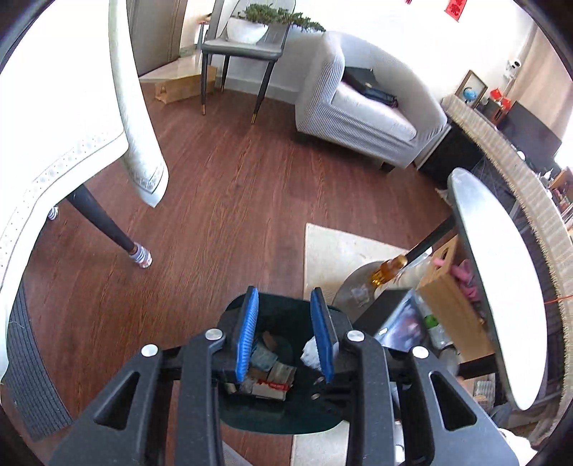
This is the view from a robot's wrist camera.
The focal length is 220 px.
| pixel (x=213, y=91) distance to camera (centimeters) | 124.7 |
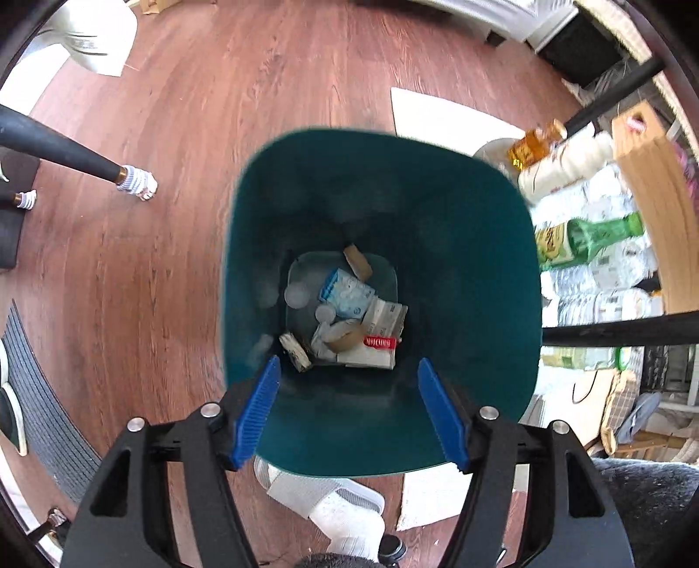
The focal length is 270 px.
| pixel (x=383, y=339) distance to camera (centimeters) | 38.0 |
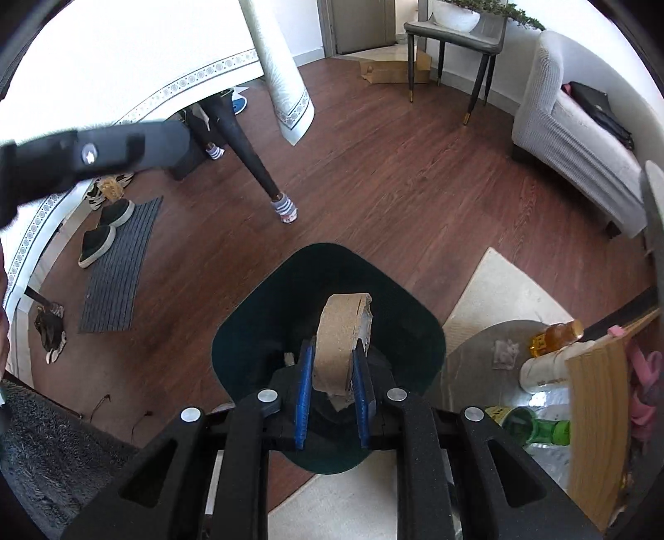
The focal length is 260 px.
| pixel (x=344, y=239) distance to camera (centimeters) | 65.7 |
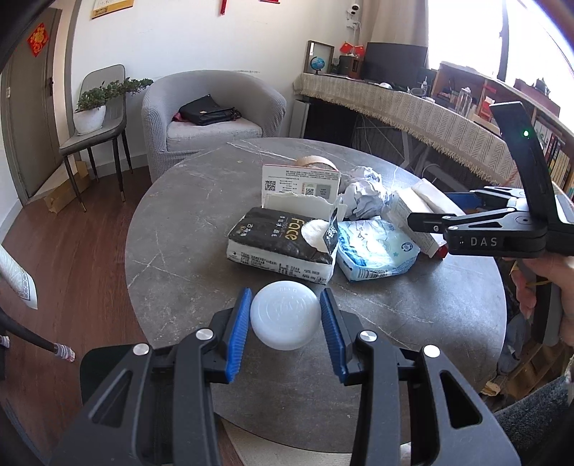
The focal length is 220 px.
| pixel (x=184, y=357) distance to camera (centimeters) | 6.1 |
